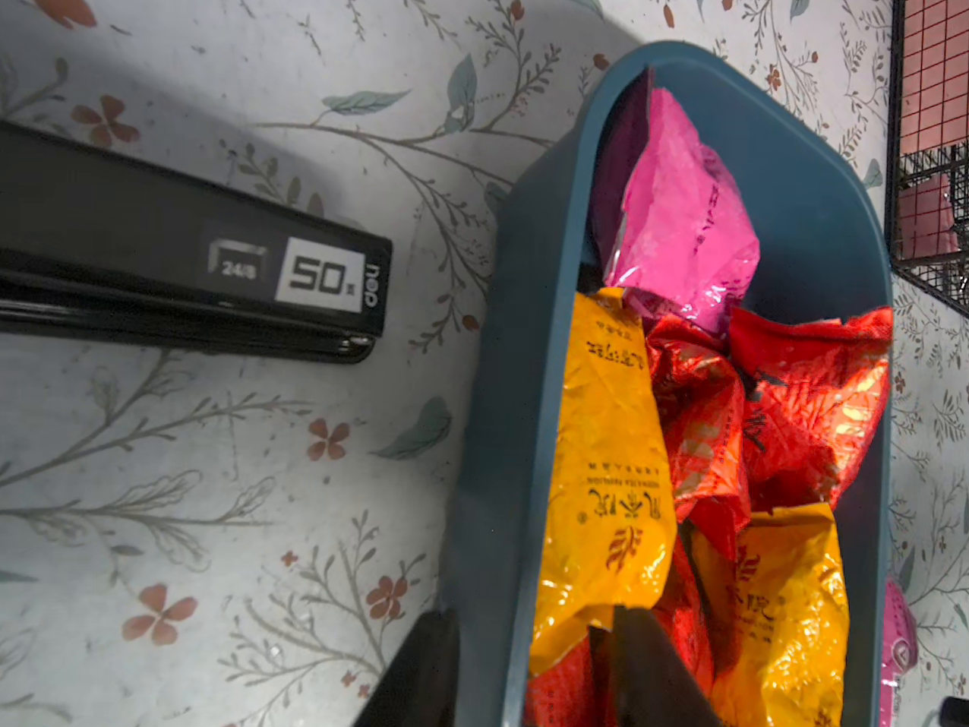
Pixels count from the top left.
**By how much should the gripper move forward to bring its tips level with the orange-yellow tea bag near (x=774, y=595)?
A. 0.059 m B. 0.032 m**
A

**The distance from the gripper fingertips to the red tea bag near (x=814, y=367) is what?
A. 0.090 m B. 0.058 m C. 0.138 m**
C

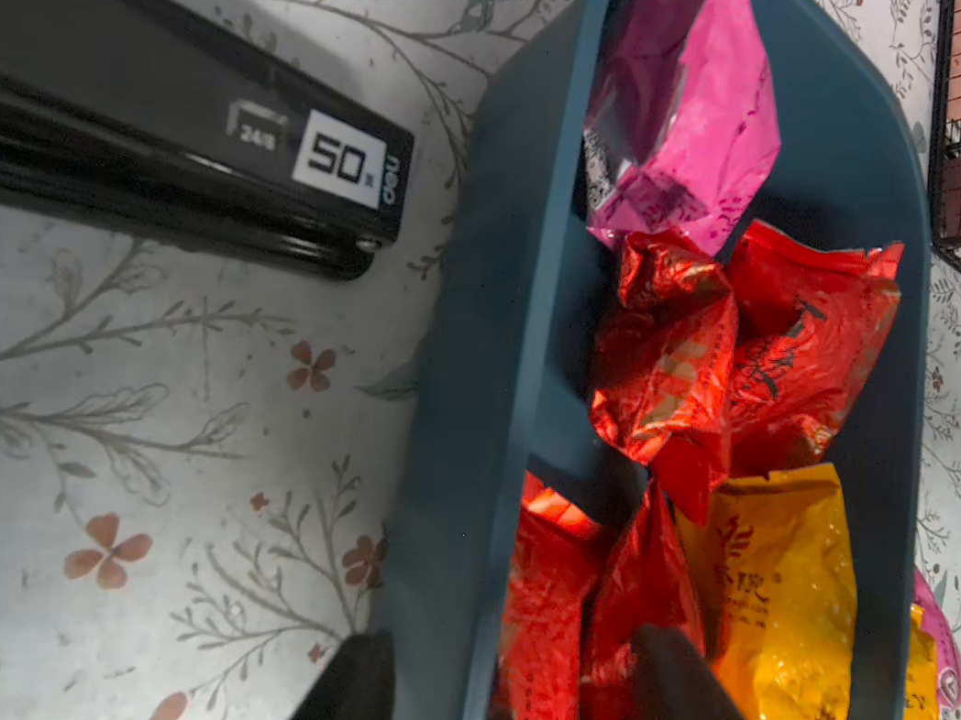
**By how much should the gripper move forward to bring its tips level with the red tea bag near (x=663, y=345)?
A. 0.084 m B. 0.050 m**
A

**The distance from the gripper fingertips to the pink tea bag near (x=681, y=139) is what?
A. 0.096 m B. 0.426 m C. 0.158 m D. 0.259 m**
A

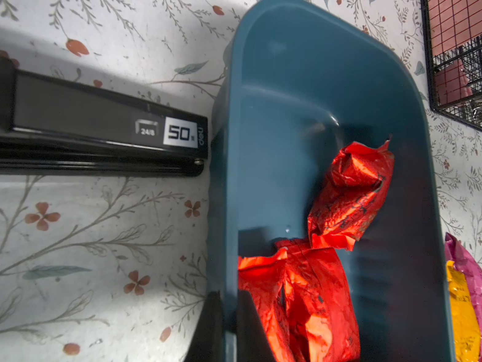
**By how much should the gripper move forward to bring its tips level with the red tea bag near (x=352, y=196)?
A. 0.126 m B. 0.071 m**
B

